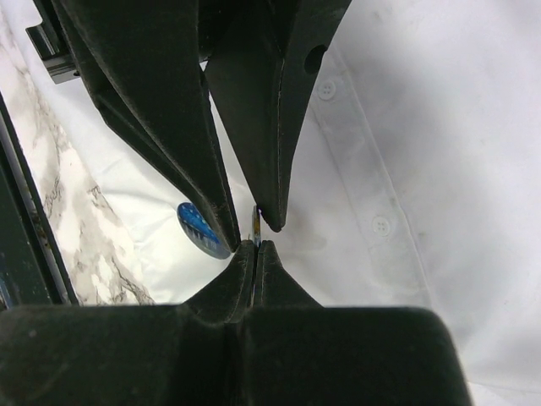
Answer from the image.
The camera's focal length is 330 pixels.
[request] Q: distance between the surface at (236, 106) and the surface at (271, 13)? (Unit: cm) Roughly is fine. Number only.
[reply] 5
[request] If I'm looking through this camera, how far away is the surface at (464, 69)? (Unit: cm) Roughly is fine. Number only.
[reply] 17
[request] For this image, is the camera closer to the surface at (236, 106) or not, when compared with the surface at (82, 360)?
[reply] no
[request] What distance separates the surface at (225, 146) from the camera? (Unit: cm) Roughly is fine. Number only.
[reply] 21
